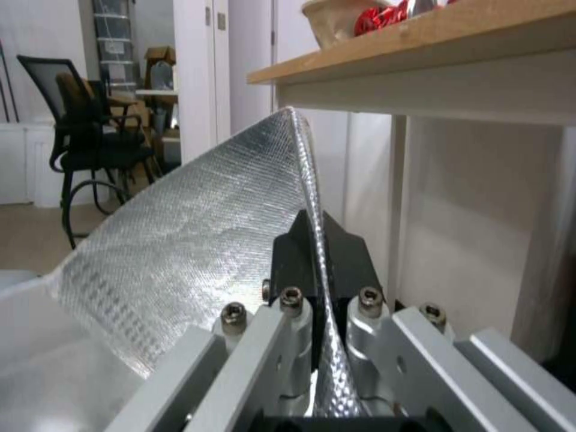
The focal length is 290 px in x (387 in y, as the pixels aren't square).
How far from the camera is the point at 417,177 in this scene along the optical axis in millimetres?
1127

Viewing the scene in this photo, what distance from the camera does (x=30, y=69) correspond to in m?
1.540

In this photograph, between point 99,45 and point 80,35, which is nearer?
point 80,35

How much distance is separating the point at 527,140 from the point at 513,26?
2.487ft

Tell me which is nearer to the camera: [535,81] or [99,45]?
[535,81]

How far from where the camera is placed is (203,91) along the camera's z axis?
42.45 inches

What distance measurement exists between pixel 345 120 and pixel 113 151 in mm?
1405

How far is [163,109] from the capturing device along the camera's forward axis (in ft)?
11.222

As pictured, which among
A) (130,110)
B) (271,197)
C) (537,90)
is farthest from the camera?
(130,110)

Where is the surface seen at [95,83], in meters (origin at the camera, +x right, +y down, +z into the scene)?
(-1.519, -0.794, 2.248)

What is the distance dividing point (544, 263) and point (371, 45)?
32.73 inches

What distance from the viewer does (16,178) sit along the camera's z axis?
2.173 metres

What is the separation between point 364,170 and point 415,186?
33.4cm

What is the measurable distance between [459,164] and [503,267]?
271 mm

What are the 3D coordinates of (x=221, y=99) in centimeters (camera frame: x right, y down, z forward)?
(-25.6, -33.5, 108.4)

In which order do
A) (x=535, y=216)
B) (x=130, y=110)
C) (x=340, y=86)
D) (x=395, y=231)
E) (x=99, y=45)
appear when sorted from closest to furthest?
(x=340, y=86) < (x=535, y=216) < (x=395, y=231) < (x=130, y=110) < (x=99, y=45)

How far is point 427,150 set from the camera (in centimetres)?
107.2

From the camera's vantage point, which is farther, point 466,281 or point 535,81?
point 466,281

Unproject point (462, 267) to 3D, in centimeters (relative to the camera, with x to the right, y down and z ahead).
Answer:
(58.1, 12.1, 97.0)

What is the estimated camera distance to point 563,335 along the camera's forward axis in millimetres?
926

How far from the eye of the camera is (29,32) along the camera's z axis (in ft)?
7.869

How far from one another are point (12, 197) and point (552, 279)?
3164 mm

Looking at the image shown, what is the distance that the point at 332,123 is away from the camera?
142.6cm
